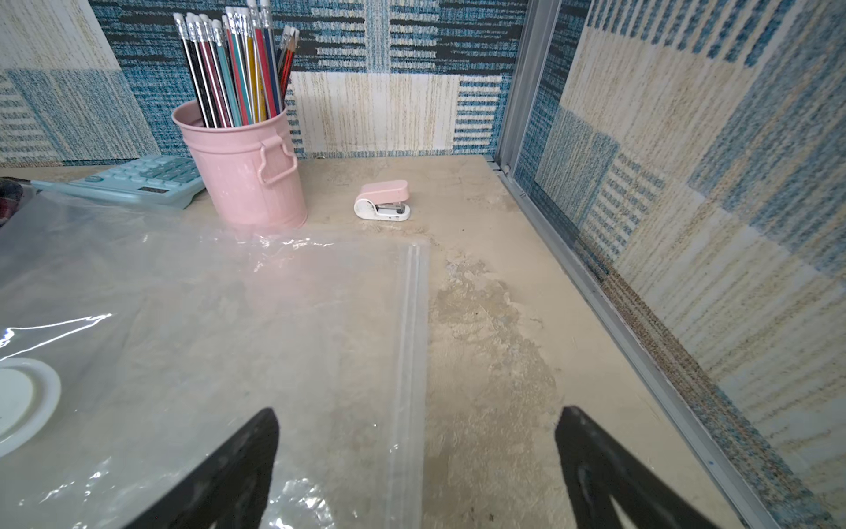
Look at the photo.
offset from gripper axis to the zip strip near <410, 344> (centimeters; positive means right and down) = (-0.8, 8.0)
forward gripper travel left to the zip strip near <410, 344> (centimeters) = 13.1
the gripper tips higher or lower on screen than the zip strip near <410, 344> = lower
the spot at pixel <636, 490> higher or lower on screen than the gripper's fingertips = lower
